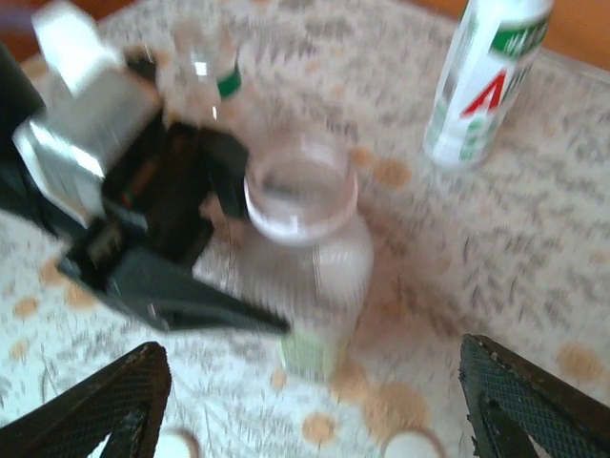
If this photo were flipped horizontally, would the white bottle at (498, 37) appear on the right or left side of the gripper?
left
Is the pixel column number of the white bottle at (498, 37) lower than that of the image's centre column?
no
